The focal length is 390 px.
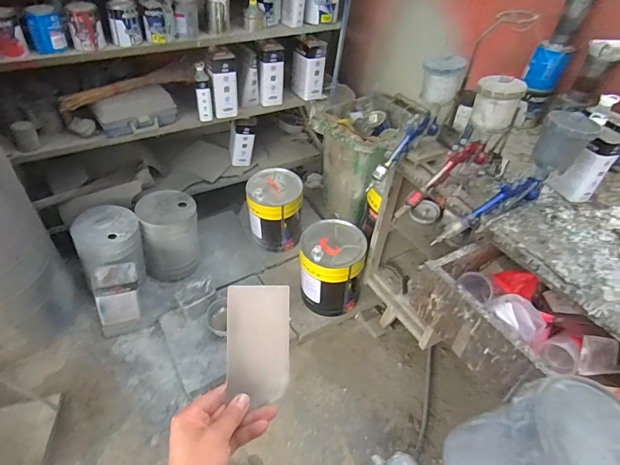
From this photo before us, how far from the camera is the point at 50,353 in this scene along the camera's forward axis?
1.518 metres

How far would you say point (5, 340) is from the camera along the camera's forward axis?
1419mm

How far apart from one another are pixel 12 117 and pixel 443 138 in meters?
1.758

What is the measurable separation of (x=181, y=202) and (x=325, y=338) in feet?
2.988

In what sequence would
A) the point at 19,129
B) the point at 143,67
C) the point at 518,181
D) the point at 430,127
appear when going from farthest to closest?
the point at 143,67
the point at 19,129
the point at 430,127
the point at 518,181

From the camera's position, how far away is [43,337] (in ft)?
4.927

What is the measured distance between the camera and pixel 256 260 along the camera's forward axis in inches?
77.93

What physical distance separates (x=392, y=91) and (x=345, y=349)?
4.138 ft

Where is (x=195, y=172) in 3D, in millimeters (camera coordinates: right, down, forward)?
(-619, -325, 2031)

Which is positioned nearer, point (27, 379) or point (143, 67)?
point (27, 379)

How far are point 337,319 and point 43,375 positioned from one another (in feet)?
4.136

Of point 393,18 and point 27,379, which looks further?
point 393,18

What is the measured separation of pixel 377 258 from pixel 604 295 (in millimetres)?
789

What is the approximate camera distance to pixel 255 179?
1848mm

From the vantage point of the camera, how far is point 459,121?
1232 mm

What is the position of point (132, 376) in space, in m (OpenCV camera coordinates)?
(-0.743, 0.604, 1.550)

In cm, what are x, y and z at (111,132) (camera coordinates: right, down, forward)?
(-86.2, -43.5, 159.9)

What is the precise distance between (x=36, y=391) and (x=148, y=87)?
4.406 feet

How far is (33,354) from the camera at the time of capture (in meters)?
1.480

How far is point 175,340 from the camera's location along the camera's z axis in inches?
63.08

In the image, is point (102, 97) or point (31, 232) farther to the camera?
point (102, 97)

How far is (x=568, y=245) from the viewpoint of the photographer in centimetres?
97.2

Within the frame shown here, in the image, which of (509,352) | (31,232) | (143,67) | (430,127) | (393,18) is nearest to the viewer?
(509,352)
